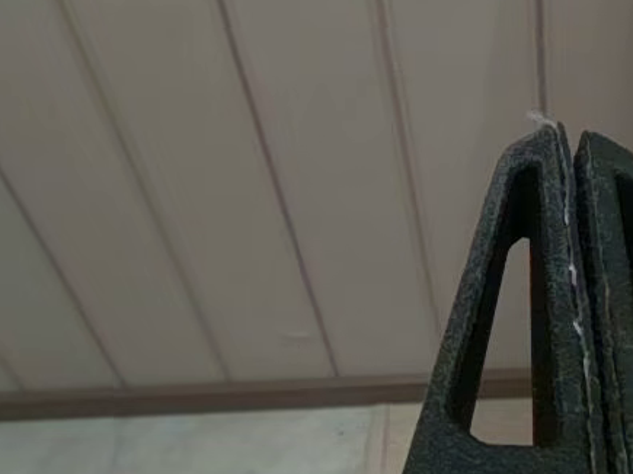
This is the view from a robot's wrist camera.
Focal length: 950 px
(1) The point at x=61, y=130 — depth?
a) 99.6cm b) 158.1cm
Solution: a
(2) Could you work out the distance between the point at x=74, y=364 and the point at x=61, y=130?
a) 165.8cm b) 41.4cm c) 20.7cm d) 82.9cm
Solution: b
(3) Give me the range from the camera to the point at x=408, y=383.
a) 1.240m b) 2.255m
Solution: a
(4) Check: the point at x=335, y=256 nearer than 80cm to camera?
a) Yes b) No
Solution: b
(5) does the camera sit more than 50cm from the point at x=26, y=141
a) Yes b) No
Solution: a
